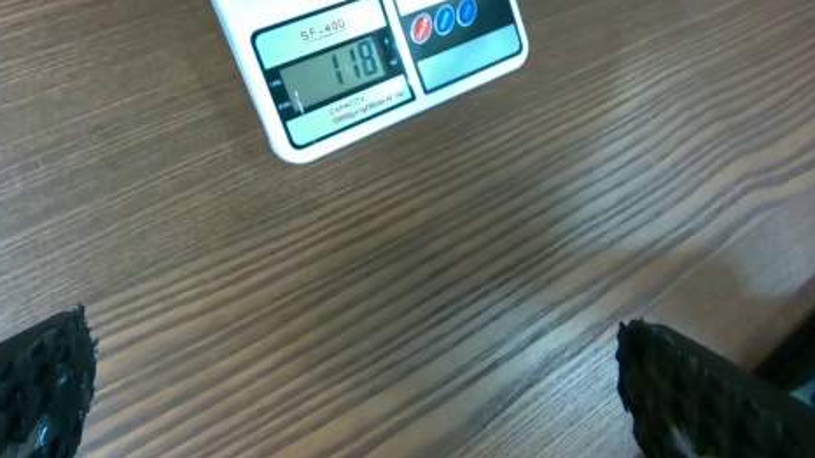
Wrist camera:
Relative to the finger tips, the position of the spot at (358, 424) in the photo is lower.
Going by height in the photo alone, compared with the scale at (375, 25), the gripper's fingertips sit lower.
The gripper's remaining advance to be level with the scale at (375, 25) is 19.5 centimeters.
